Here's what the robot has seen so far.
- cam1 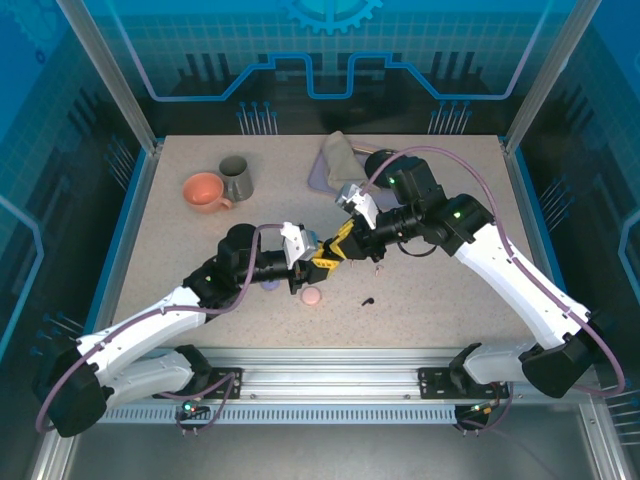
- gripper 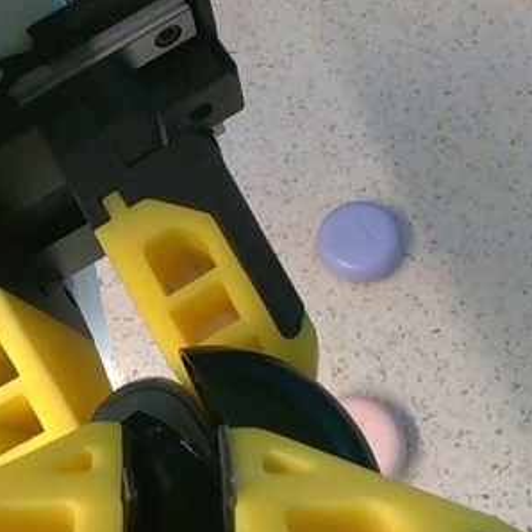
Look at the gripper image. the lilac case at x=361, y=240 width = 0.050 meters
